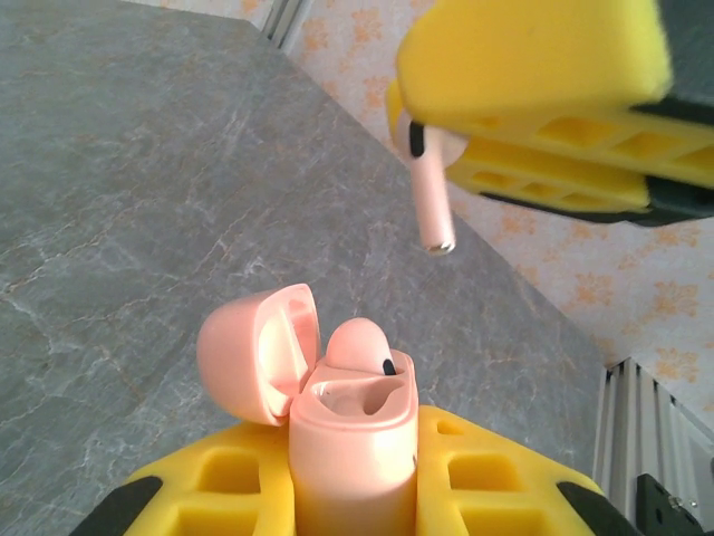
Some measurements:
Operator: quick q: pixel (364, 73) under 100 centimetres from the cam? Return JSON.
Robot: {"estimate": true}
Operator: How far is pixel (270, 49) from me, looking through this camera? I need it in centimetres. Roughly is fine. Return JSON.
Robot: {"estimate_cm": 64}
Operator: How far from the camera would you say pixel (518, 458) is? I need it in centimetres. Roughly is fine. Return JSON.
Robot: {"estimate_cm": 7}
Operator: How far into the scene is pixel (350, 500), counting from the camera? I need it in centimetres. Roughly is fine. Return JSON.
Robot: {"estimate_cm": 6}
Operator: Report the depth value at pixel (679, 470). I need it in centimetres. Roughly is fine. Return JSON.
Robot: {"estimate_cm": 48}
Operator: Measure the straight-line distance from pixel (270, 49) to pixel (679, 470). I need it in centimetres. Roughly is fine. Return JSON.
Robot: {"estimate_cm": 74}
